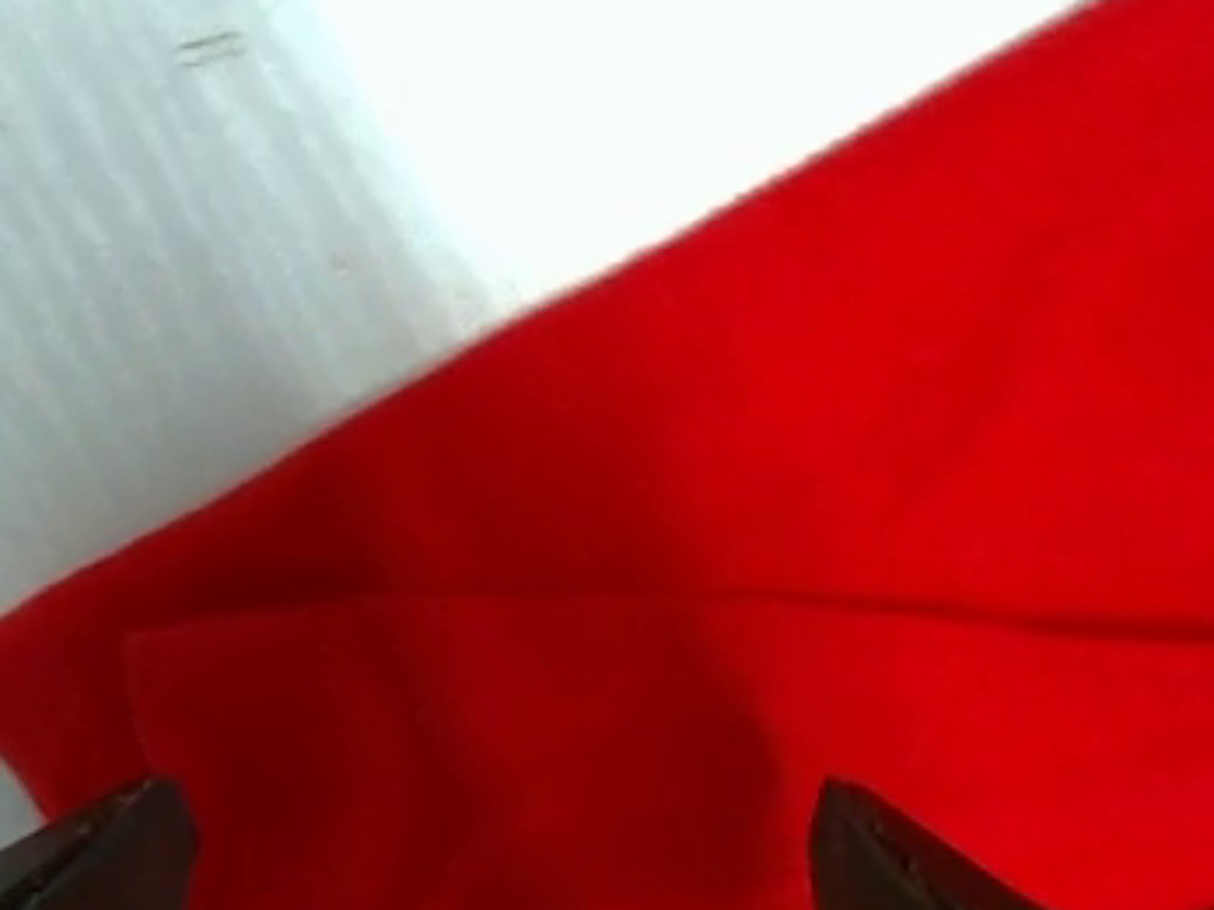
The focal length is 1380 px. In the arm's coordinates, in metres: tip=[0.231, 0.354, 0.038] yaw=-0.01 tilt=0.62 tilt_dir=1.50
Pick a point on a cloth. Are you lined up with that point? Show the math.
Cloth: pixel (1138, 467)
Where the gripper would land if lowered straight down: (495, 748)
Offset right in the picture ≈ 0.077 m
Offset up in the picture ≈ 0.035 m
Picture right, in the arm's axes = (cos(yaw), sin(yaw)) = (cos(-0.01), sin(-0.01)) = (1.000, -0.010)
Picture up, in the arm's axes = (-sin(yaw), cos(yaw)) = (0.010, 1.000)
Move = offset right × picture right + offset up × picture up = 0.077 × (1.000, -0.010) + 0.035 × (0.010, 1.000) = (0.077, 0.034) m
Target = tip + move = (0.231, 0.354) + (0.077, 0.034) = (0.308, 0.388) m
Length of the move = √(0.077² + 0.034²) = 0.084 m
Lined up (within 0.02 m)? 0.084 ≥ 0.02, so no
